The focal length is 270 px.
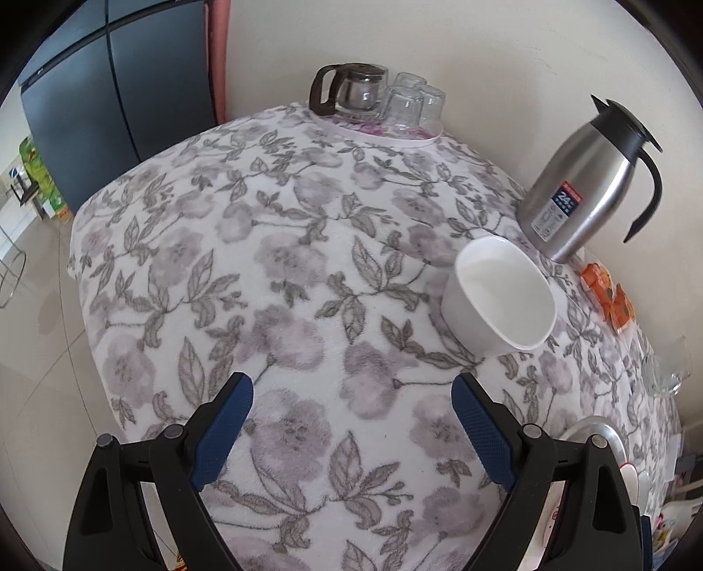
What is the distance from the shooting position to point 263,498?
15.8 centimetres

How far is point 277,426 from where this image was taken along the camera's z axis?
188mm

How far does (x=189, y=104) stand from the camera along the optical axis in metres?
0.82

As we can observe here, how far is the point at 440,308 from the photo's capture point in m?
0.26

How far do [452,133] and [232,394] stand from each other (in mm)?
622

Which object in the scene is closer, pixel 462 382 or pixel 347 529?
pixel 462 382

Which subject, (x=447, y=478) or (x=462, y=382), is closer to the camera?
(x=462, y=382)

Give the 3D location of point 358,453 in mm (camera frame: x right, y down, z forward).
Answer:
(6, 118, 187)

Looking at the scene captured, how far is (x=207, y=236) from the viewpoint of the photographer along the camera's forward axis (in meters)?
0.26

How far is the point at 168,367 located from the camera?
192mm

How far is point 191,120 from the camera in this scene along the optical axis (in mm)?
903

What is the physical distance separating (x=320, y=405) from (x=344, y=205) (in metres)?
0.21

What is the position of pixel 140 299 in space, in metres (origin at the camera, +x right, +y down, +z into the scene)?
(-0.214, -0.002, 0.215)

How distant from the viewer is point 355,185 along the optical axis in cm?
32.8

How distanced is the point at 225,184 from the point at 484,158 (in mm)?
482

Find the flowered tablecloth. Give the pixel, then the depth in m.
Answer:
(273, 272), 0.250 m

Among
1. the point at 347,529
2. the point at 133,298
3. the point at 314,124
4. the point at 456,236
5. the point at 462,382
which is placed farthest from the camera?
the point at 314,124

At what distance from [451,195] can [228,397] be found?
379 millimetres

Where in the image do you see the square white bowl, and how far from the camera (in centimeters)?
(499, 294), 27.2 centimeters
